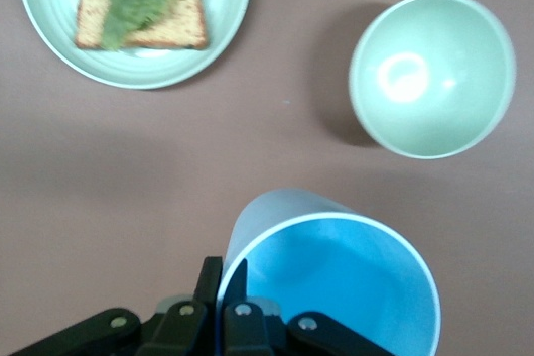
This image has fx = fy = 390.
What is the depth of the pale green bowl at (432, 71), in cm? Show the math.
Real span ~ 13.8 cm
Edge pixels: (350, 76), (515, 76)
Apparent span = 515 - 350 = 165 px
Depth = focal length * real span / apparent span = 390 * 13.8 / 165 = 32.6 cm
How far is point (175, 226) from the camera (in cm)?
39.2
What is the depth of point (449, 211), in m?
0.396
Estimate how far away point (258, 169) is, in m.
0.385
